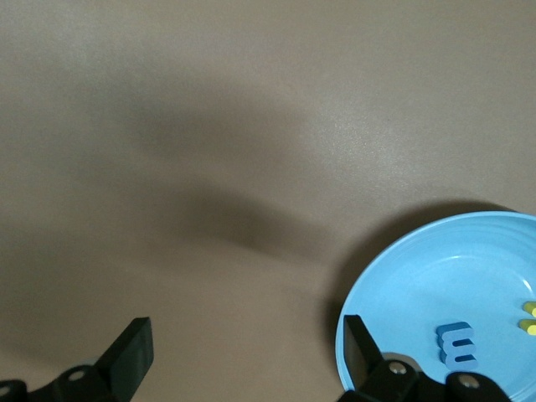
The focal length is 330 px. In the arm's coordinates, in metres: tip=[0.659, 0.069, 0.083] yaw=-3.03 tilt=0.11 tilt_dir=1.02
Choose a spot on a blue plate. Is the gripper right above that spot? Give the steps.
Blue plate: at (464, 267)
Where the gripper would land: (262, 258)
Offset right in the picture ≈ 0.149 m
Offset up in the picture ≈ -0.004 m
Picture right, in the arm's axes = (cos(yaw), sin(yaw)) = (cos(-3.03), sin(-3.03)) = (-0.994, -0.111)
Picture up, in the arm's axes = (-sin(yaw), cos(yaw)) = (0.111, -0.994)
Move = offset right × picture right + offset up × picture up = 0.149 × (-0.994, -0.111) + (-0.004) × (0.111, -0.994) = (-0.149, -0.013) m
New position = tip + move = (0.659, 0.069) + (-0.149, -0.013) = (0.510, 0.056) m
Length of the move = √((-0.149)² + (-0.013)²) = 0.150 m
Lined up (within 0.02 m)? 0.150 ≥ 0.02, so no
